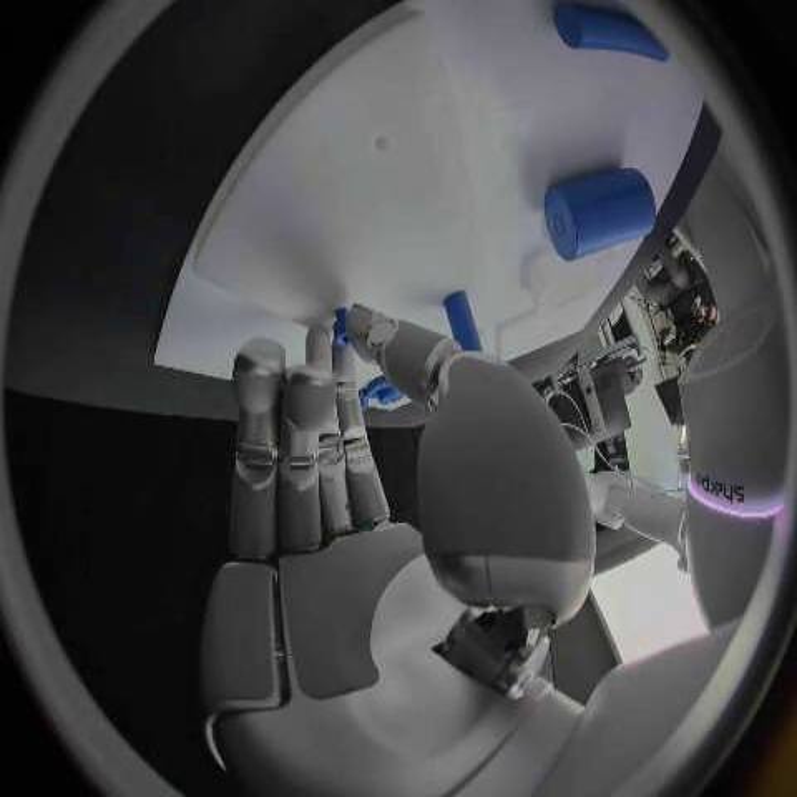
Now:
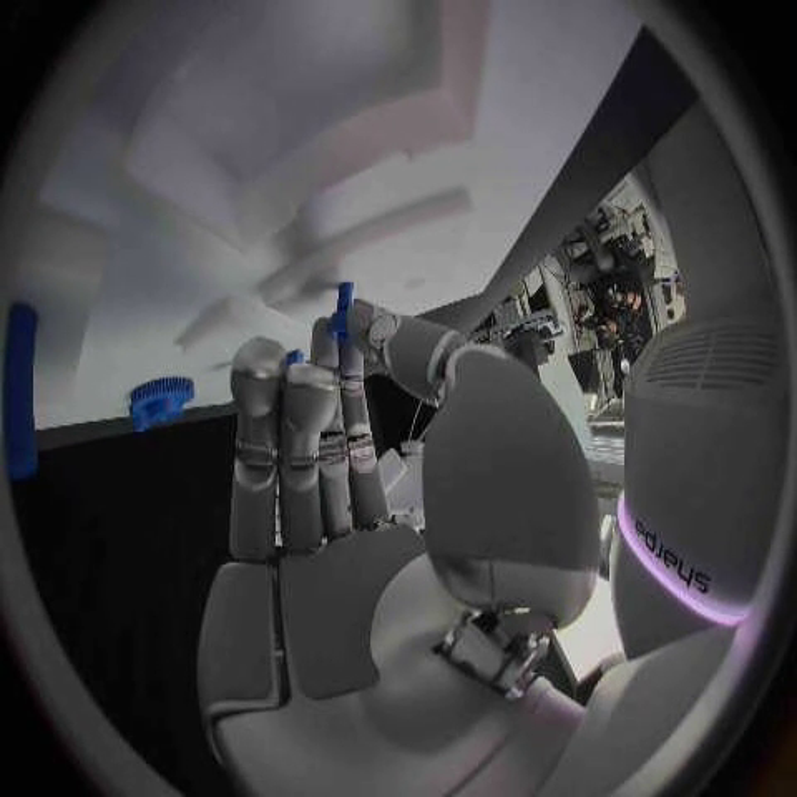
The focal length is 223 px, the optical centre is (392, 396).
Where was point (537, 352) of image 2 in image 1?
[623, 384]
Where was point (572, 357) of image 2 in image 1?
[659, 386]
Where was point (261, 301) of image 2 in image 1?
[493, 334]
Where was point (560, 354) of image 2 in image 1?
[647, 384]
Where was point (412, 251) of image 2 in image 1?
[559, 313]
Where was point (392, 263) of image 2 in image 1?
[550, 318]
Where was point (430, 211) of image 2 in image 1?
[572, 297]
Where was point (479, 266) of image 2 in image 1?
[583, 315]
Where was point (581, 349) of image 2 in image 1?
[668, 376]
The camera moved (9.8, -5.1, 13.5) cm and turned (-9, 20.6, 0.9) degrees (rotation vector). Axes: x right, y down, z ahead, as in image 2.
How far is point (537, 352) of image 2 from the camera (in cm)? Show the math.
In image 1: (623, 384)
Lens distortion: too large to triangulate
Depth: about 120.2 cm
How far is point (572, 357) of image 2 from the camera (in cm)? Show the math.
In image 1: (659, 386)
Lens distortion: too large to triangulate
Depth: about 229.5 cm
